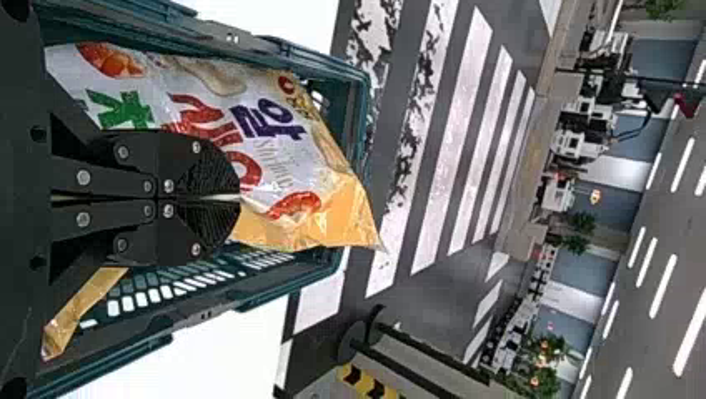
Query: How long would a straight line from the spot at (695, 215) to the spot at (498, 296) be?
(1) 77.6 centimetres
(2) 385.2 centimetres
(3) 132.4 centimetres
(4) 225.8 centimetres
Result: 2
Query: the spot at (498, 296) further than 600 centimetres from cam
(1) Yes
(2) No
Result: 1
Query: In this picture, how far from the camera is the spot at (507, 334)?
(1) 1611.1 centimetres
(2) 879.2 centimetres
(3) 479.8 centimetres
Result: 2
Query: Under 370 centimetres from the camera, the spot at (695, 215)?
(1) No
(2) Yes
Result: 1
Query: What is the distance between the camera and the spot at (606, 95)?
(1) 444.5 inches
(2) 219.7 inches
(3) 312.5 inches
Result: 3
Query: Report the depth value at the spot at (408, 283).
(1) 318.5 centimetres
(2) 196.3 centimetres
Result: 1
